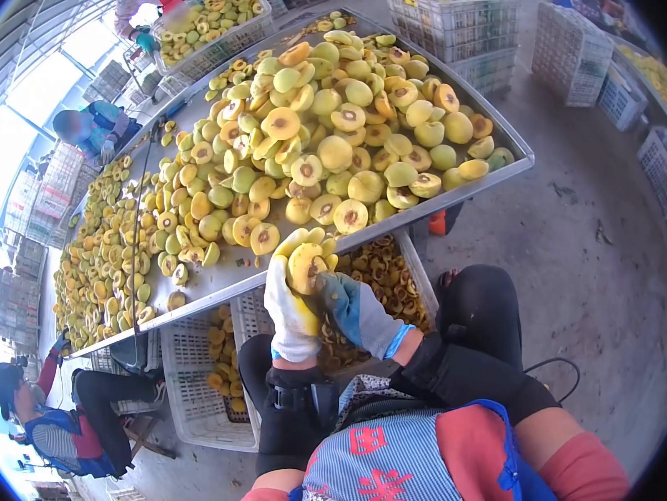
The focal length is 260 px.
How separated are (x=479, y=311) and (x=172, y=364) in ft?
2.894

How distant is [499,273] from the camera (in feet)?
1.027

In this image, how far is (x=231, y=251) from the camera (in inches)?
21.30

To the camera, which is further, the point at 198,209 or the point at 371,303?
the point at 198,209

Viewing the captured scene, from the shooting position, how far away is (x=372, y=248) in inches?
28.96

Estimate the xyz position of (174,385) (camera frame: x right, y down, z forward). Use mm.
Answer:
(-524, 456, 648)

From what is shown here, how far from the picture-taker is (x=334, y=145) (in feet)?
1.442

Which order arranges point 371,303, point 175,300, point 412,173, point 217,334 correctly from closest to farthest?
point 371,303
point 412,173
point 175,300
point 217,334

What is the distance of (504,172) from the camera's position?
361 mm

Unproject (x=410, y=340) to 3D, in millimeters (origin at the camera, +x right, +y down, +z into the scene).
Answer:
(96, 111, 296)

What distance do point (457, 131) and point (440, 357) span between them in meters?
0.405

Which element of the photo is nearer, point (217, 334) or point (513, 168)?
point (513, 168)

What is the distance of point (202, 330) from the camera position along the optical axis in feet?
2.909

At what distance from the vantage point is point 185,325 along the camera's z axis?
81.4 centimetres

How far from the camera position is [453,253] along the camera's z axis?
2.570 feet

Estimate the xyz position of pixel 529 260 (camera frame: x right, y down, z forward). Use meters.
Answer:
(0.670, 0.035, 0.686)

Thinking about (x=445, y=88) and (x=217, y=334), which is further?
(x=217, y=334)

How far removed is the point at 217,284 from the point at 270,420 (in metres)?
0.342

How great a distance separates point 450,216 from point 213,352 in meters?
0.971

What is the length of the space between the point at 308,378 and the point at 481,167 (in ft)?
1.392

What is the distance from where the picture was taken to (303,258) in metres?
0.326

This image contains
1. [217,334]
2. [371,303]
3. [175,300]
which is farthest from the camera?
[217,334]

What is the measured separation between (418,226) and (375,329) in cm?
33.3
